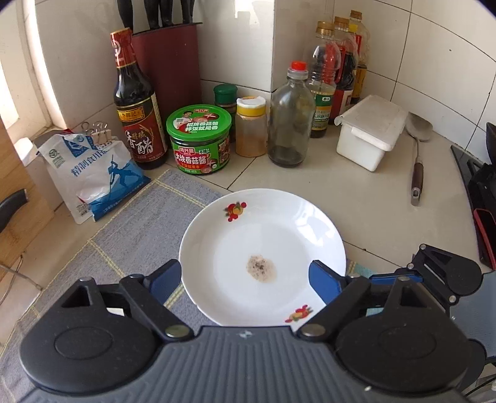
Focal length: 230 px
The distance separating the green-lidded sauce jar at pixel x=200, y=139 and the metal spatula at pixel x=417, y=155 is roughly 46.0 cm.
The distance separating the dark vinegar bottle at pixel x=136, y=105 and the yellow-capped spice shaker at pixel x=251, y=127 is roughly 18.4 cm.
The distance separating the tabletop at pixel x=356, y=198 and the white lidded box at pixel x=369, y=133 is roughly 11.3 cm.
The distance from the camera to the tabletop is 33.7 cm.
